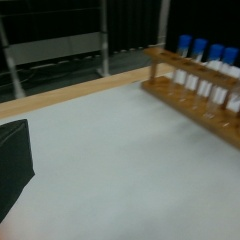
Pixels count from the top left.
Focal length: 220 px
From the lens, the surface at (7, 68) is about 201.9 cm away.
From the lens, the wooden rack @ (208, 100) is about 38.5 cm away.
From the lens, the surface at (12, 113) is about 43.2 cm away.
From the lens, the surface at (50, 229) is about 22.2 cm away.
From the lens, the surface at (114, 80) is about 55.7 cm away.
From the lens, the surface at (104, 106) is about 41.7 cm away.
